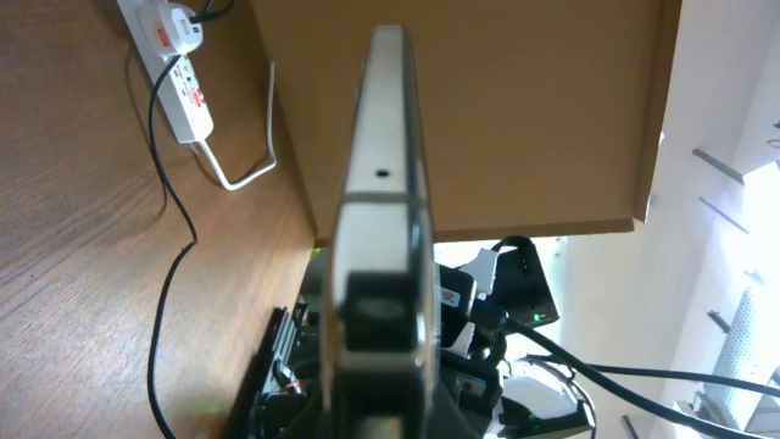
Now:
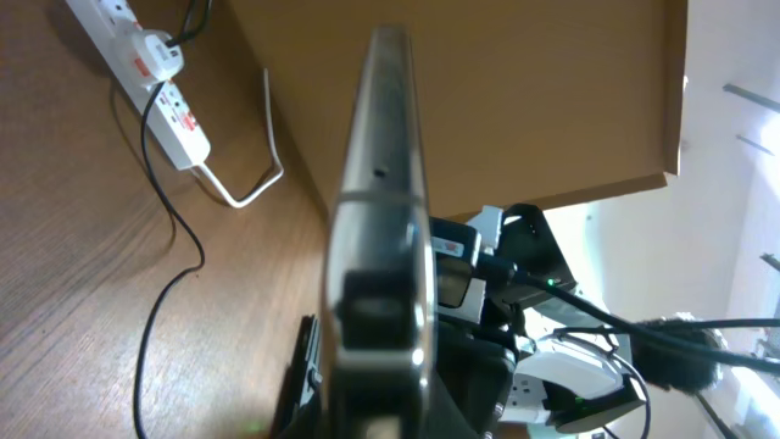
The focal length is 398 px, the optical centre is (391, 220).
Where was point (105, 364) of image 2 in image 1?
[84, 318]
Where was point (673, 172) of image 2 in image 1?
[641, 219]
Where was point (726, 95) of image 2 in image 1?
[695, 159]
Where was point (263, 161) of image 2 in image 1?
[258, 149]
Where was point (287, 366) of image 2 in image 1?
[253, 353]
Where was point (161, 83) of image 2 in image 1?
[177, 56]
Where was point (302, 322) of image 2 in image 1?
[274, 313]
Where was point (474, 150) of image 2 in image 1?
[462, 171]
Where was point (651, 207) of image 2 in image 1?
[615, 253]
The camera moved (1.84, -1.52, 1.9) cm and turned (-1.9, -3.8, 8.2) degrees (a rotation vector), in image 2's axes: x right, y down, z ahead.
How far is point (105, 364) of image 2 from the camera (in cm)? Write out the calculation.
In image 1: (84, 318)
Lens distortion: small
Without the rotation = (84, 318) rotated by (1.9, 3.8, -8.2) degrees = (141, 339)
Parallax in x = 141 - 105 = 36 px
Pixels from centre = 141 - 391 = -250 px
Depth = (focal length * move right - pixels from centre * move ahead) / parallax = (398 * 1.84 - (-250) * 1.9) / 36 = (732.32 - (-475)) / 36 = 1207.32 / 36 = 33.5 cm
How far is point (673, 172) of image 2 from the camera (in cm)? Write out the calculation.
In image 1: (641, 219)
Lens distortion: small
Without the rotation = (641, 219) rotated by (1.9, 3.8, -8.2) degrees = (676, 166)
Parallax in y = 166 - 172 = -6 px, too small to triangulate
Depth ≈ 83.8 cm
